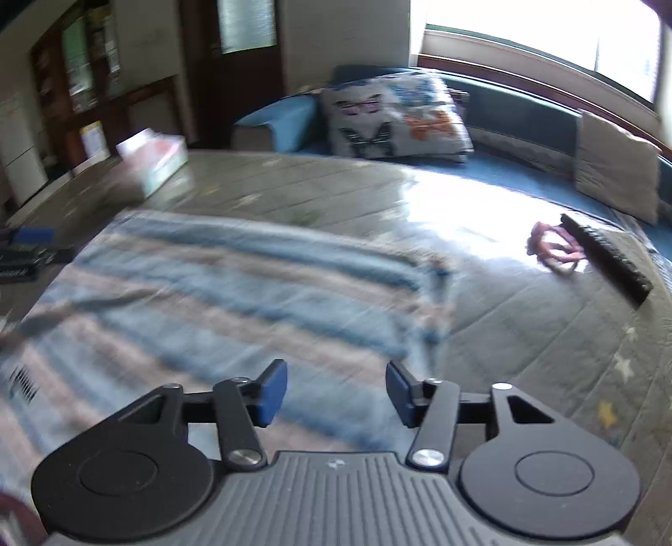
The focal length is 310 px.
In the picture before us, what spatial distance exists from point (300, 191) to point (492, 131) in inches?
57.57

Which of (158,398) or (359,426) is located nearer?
(158,398)

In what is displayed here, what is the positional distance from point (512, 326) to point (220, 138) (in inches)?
101.17

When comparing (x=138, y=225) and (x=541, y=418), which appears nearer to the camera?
(x=541, y=418)

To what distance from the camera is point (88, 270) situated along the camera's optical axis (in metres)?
0.278

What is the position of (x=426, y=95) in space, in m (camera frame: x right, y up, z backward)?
(0.418, 0.897, -1.185)

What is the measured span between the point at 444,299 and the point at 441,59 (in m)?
1.932

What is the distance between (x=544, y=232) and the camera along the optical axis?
29.1cm

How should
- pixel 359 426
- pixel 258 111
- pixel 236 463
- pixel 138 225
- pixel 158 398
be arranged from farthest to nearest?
pixel 258 111 > pixel 138 225 > pixel 359 426 > pixel 158 398 > pixel 236 463

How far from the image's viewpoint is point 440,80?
1213 millimetres

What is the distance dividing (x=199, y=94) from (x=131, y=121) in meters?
0.826

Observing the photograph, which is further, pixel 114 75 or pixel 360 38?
pixel 114 75

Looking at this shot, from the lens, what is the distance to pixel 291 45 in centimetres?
145.1

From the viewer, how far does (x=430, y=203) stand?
1.143 feet

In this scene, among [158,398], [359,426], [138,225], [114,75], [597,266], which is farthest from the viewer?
[114,75]

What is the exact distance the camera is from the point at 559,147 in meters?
1.207

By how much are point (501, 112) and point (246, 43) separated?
187.4cm

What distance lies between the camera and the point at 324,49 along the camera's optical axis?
4.696ft

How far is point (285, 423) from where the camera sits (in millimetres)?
171

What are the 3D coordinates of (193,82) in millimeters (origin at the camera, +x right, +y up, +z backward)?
(-1086, 1591, -1811)

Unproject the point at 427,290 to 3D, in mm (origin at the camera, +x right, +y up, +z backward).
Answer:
(76, 0, -250)

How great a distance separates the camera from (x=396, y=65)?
1397mm

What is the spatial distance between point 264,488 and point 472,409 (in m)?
0.068
